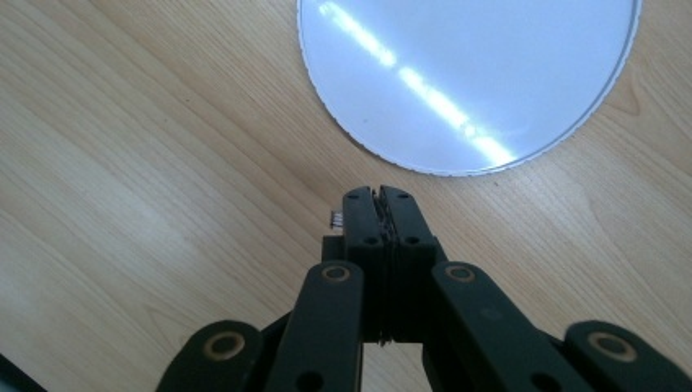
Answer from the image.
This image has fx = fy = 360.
<question>does point (425, 172) sit closer to the lens than point (123, 307) does
Write 1 for yes and 0 for no.</question>
<answer>1</answer>
<question>Can you see whether point (119, 369) or point (640, 151) is farther from the camera?</question>
<answer>point (119, 369)</answer>
<question>For my depth test, please say which of point (436, 44) and point (56, 190) is the farther object.</question>
<answer>point (56, 190)</answer>
